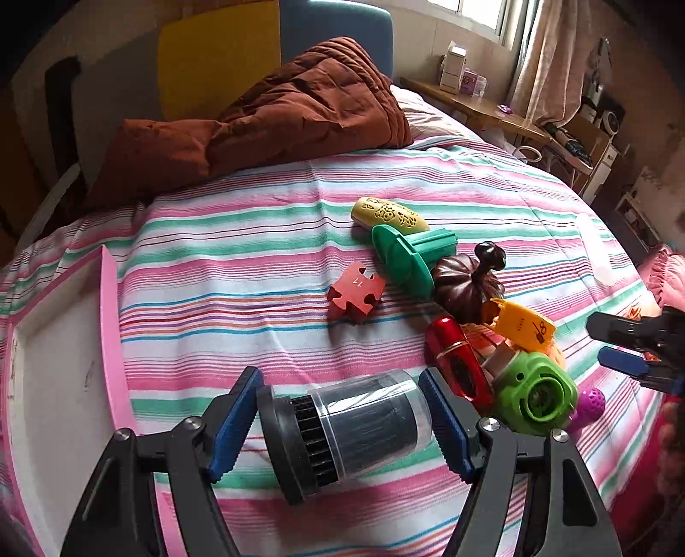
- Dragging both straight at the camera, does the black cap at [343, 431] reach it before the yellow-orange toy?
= yes
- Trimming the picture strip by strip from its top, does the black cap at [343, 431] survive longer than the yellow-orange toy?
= yes
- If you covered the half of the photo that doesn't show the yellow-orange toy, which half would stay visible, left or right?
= right
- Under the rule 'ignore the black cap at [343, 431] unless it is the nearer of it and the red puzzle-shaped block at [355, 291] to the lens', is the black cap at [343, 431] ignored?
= no
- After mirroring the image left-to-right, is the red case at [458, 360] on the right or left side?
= left
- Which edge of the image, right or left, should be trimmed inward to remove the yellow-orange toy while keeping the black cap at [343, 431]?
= right
